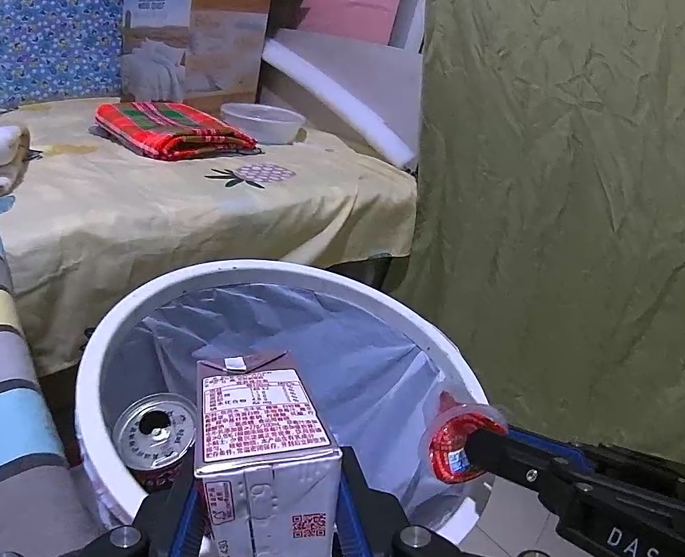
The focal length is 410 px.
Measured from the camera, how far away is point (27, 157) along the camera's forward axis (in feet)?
2.042

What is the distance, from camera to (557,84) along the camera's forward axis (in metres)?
0.726

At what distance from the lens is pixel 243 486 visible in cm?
8.8

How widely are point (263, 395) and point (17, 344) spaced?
17.6cm

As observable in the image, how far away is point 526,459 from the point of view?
0.149 metres

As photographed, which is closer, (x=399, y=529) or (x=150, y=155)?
(x=399, y=529)

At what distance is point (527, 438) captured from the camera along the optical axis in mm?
164

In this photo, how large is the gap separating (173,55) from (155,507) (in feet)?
3.980

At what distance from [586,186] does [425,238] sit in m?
0.413

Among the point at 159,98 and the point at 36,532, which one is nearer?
the point at 36,532

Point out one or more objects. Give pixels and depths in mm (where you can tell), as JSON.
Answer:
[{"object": "white trash bin", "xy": [117, 344], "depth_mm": 207}, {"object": "strawberry milk carton", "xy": [261, 458], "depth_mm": 91}, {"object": "green curtain", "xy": [612, 150]}, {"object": "yellow bed", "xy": [177, 204], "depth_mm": 570}, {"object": "bowl", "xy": [265, 121], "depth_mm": 1008}, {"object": "drink can", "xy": [154, 431], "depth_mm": 177}]

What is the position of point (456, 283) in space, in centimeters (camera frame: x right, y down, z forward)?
(27.5, 0.6, 97.6)

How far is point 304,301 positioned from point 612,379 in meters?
0.801

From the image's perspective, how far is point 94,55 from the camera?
1.076m

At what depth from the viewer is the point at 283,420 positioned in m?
0.106

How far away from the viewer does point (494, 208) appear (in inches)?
34.83

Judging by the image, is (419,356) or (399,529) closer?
(399,529)

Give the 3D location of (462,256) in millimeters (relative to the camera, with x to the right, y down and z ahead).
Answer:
(285, -59, 954)
